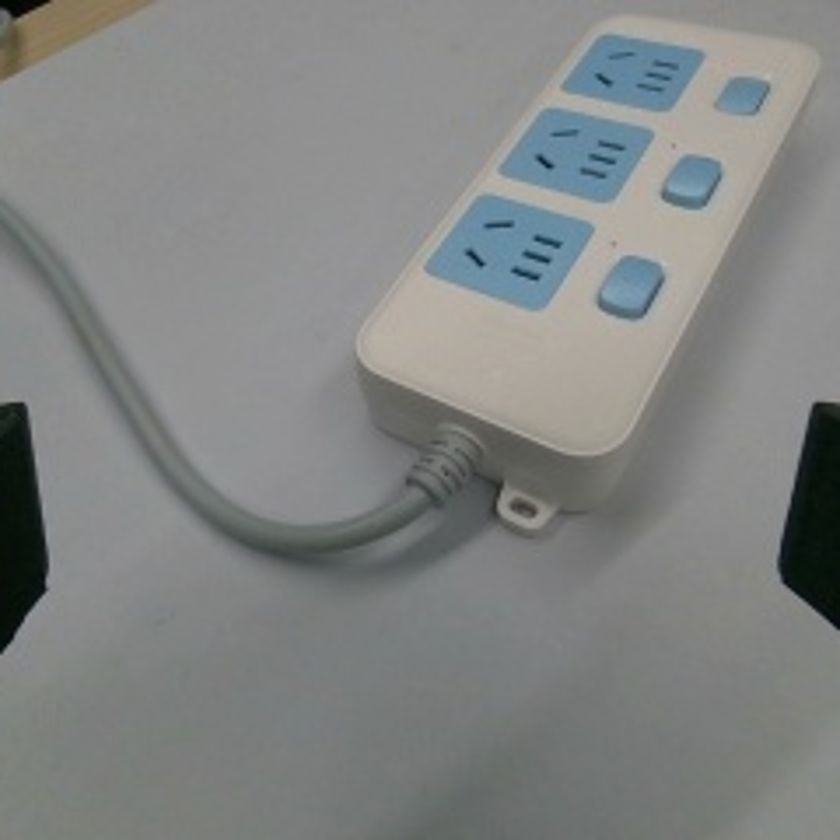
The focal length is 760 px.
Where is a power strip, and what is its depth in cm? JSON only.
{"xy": [523, 330], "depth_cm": 18.5}
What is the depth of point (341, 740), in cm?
16.7
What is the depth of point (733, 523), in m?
0.179
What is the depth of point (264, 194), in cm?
27.4
